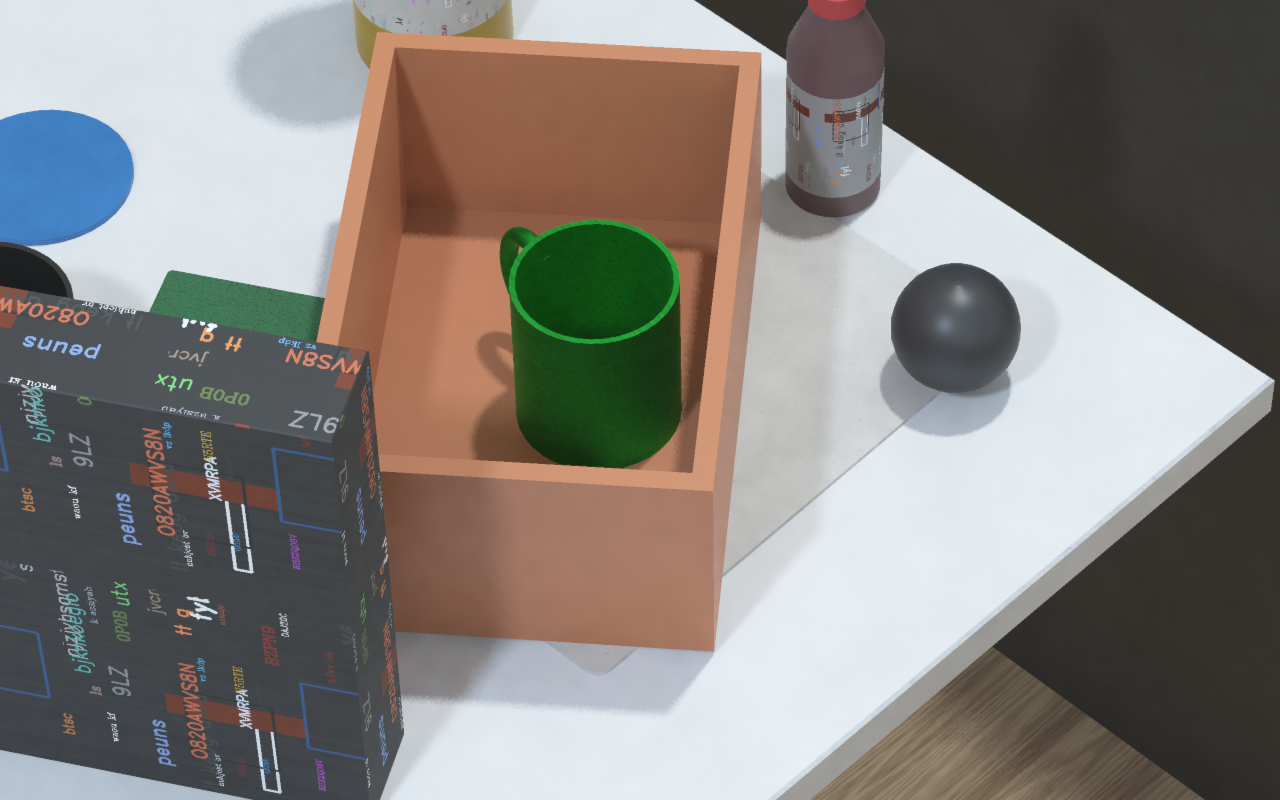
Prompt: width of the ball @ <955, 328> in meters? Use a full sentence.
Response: The real-world width of the ball @ <955, 328> is close to 0.07 meters.

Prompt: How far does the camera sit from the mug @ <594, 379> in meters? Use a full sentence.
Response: From the lens, the mug @ <594, 379> is about 2.20 meters away.

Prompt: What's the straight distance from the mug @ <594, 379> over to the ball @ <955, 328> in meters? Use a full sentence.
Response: From the mug @ <594, 379> to the ball @ <955, 328> it is 0.19 meters.

